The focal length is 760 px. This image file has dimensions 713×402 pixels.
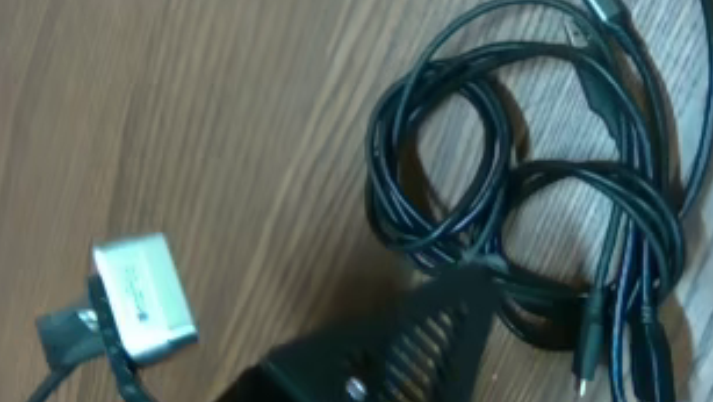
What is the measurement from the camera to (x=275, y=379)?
211mm

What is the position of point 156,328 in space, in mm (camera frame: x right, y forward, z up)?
(-64, 244, -41)

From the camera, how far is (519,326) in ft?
1.05

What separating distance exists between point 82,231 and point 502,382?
283 mm

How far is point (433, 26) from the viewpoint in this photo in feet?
1.10

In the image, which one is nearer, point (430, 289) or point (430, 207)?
point (430, 289)

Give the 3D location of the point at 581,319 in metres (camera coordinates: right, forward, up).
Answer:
(0.091, 0.300, -0.048)

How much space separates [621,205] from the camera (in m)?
0.28

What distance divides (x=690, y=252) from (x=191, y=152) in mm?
262

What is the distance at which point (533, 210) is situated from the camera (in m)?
0.32

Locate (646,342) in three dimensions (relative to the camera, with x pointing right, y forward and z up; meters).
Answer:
(0.110, 0.280, -0.053)

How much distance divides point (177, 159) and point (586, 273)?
0.23 m

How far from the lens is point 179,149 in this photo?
1.392 ft

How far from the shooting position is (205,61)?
0.41 meters

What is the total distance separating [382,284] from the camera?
35.8cm

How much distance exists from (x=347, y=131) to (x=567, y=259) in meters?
0.12

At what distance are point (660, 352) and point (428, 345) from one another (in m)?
0.10

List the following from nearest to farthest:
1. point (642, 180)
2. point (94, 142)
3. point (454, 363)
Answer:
point (454, 363), point (642, 180), point (94, 142)

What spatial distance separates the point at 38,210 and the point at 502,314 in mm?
324

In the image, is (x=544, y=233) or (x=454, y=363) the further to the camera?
(x=544, y=233)

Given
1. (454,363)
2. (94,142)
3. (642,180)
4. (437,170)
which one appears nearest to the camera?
(454,363)

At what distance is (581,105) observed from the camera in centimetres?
30.2

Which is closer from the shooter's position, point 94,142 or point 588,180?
point 588,180
